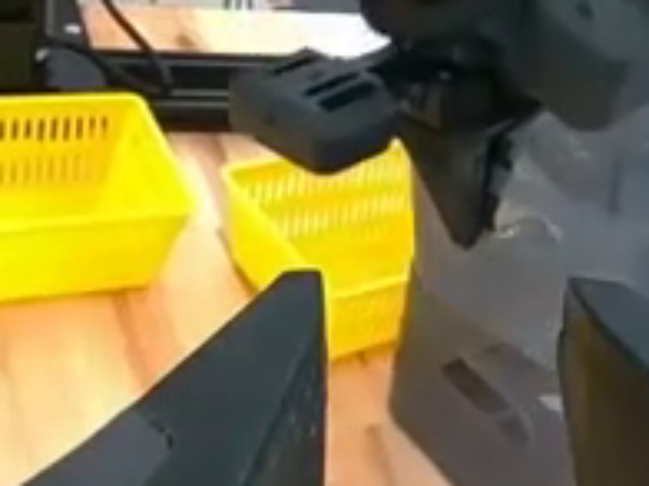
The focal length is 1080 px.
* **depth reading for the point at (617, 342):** 8.9 cm
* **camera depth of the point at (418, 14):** 35.3 cm
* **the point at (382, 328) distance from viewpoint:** 56.3 cm
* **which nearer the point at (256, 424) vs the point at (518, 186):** the point at (256, 424)
